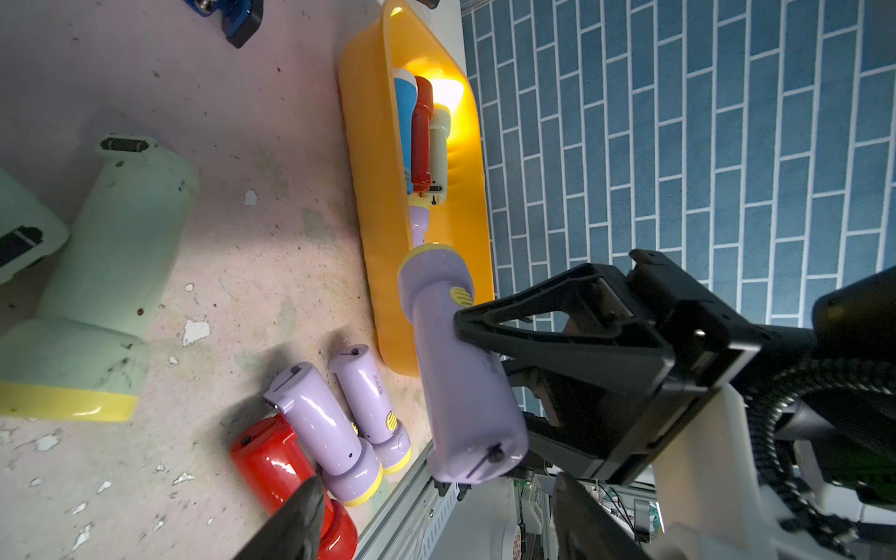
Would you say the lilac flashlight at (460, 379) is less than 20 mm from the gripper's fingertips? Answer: No
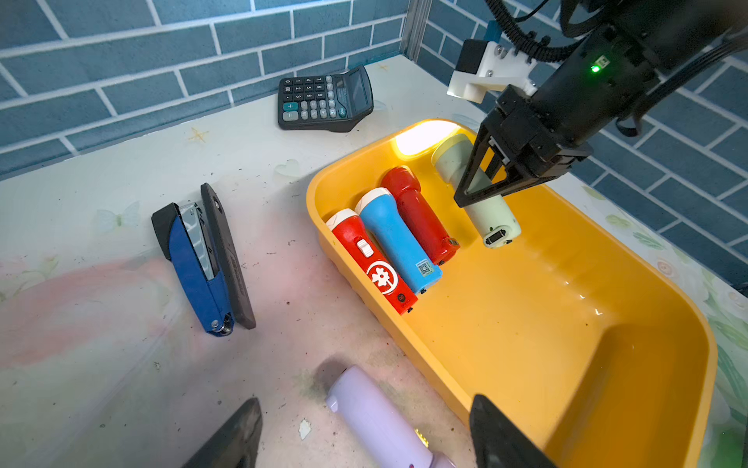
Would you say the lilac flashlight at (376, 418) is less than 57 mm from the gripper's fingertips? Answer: No
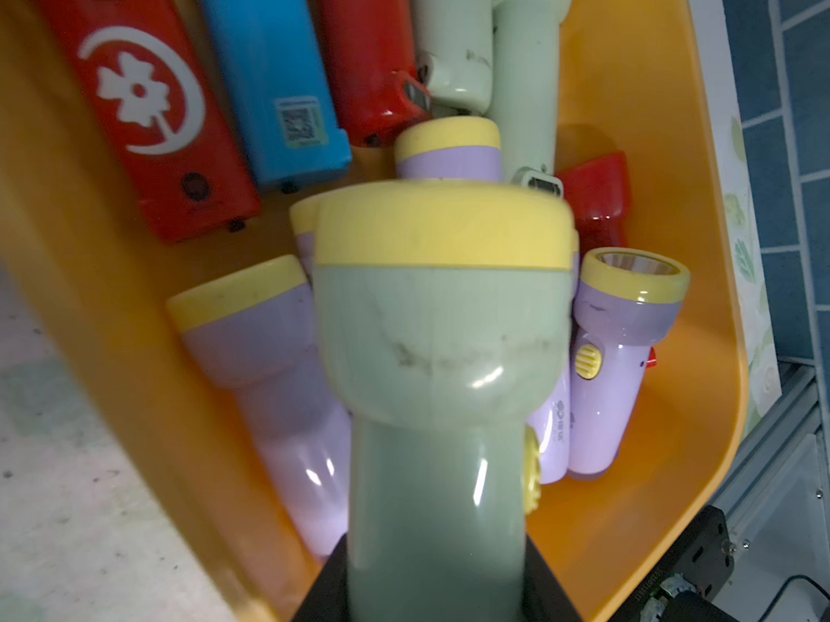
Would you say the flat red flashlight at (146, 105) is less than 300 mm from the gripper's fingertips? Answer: Yes
